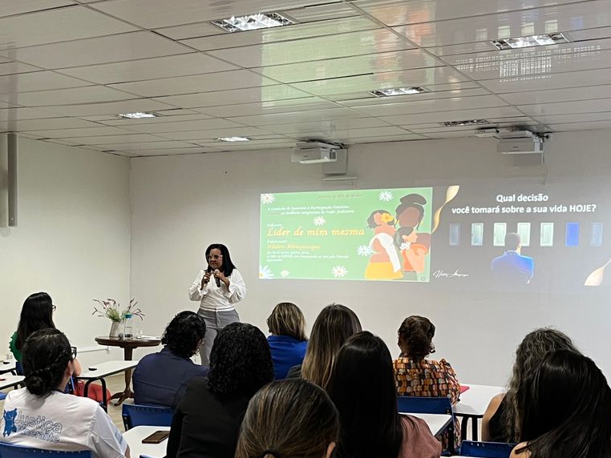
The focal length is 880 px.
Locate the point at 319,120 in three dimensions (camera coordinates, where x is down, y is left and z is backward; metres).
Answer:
(-1.02, -0.11, -8.53)

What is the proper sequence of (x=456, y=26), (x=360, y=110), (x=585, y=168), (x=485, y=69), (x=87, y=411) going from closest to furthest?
(x=87, y=411) → (x=456, y=26) → (x=485, y=69) → (x=360, y=110) → (x=585, y=168)

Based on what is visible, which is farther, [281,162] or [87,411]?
[281,162]

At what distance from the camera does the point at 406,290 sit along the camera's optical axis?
10104 millimetres

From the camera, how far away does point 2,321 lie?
8997 mm

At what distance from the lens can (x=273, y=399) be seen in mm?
1642

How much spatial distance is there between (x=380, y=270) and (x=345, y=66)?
447cm

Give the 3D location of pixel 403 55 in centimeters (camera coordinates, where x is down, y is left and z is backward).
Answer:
(-107, -59, -575)

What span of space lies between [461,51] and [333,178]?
4.85 m

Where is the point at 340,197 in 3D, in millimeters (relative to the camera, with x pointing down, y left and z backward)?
(-356, -384, -10441)

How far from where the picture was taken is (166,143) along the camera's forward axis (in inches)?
396

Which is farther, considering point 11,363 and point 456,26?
point 11,363

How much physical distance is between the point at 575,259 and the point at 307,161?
9.77 ft

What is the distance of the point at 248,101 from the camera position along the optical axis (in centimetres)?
735

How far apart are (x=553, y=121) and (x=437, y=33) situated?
3874 mm

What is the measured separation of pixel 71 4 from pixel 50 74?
70.5 inches

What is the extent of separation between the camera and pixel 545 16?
15.9ft

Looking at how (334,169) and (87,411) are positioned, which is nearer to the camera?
(87,411)

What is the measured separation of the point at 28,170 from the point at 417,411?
245 inches

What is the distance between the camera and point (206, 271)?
28.9 feet

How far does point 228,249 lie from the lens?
35.6ft

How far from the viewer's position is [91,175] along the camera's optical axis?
1058 cm

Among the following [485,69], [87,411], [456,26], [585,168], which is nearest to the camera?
[87,411]
